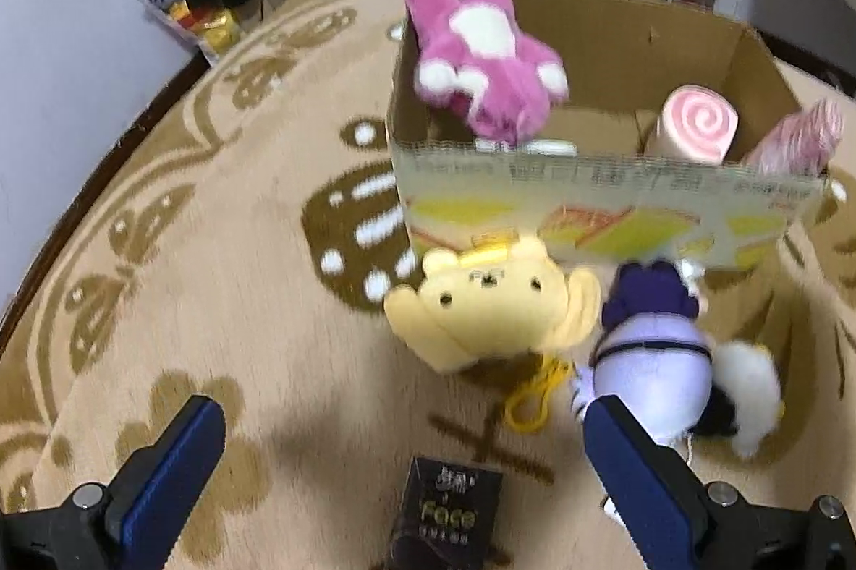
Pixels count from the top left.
Q: The yellow bear plush — how long is it?
A. 11.6 cm B. 2.4 cm C. 5.3 cm D. 1.1 cm
A: A
Q: Guess how far the pink plush toy is from the lens.
A. 40.6 cm B. 19.9 cm C. 9.8 cm D. 4.8 cm
A: B
